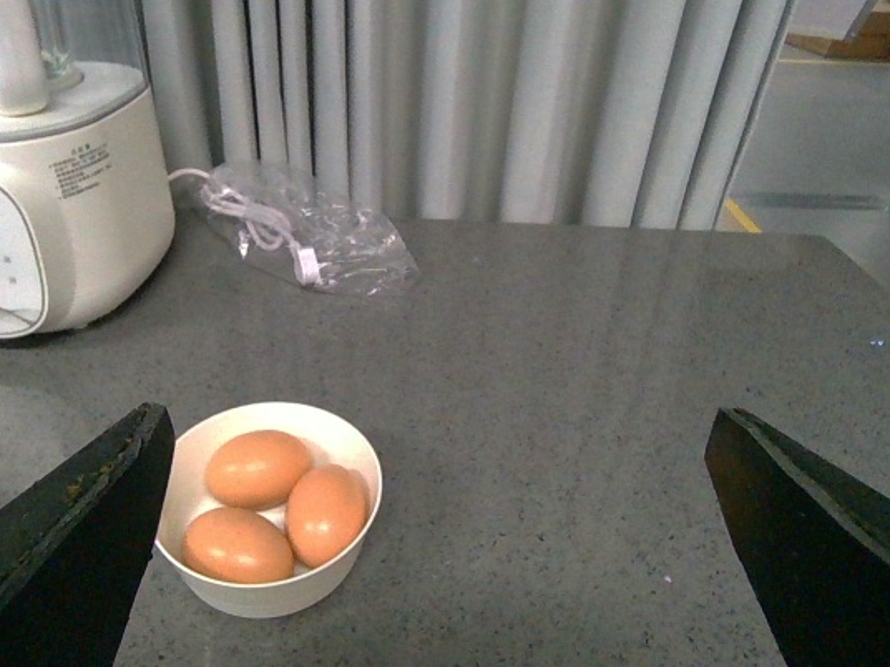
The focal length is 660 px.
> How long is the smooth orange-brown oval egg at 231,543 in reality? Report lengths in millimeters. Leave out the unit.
50
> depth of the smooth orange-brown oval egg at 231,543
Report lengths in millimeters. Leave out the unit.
311
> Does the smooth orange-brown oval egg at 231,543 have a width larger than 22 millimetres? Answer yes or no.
yes
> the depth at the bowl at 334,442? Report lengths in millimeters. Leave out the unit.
377
